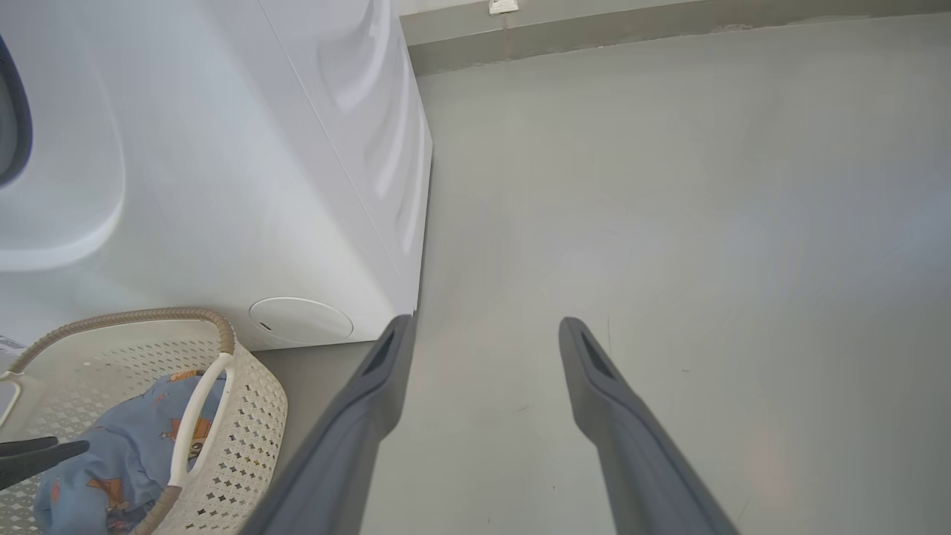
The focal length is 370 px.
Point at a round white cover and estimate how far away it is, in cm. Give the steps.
Position in the image: (301, 320)
Endpoints: (252, 305), (347, 337)
Span in pixels = √((347 − 252)² + (337 − 305)²) = 100 px
Physical span ≈ 10.3 cm
Distance = focal length × physical span ÷ span in pixels = 370 × 10.3 ÷ 100 = 38.1 cm
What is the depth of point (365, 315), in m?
0.387
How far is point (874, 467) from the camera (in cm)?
29.1
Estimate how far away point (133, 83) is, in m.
0.191
